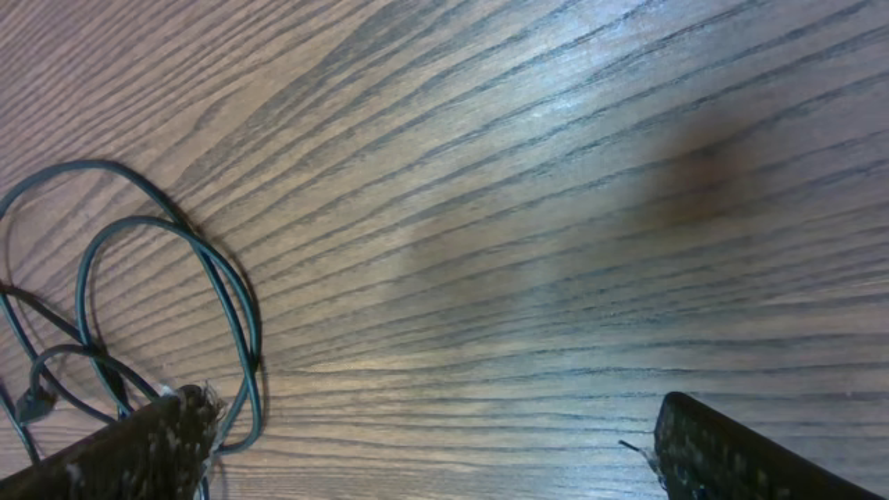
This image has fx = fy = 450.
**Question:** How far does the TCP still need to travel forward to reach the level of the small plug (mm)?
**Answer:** 159 mm

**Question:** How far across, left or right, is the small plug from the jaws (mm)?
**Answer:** 276 mm to the left

